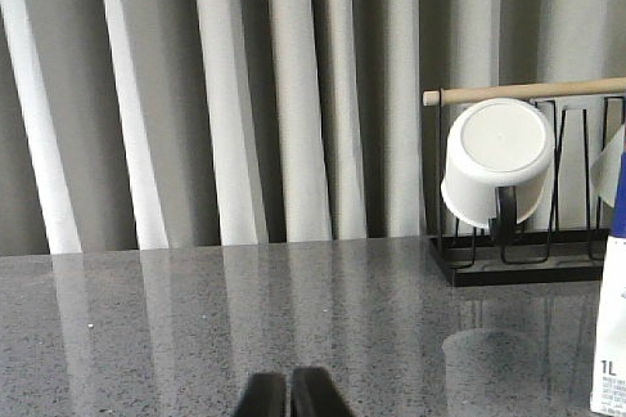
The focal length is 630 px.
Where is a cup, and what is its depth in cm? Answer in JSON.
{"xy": [499, 143], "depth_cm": 54.2}
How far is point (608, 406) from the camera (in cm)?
36.8
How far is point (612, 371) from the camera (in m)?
0.361
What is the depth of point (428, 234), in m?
0.801
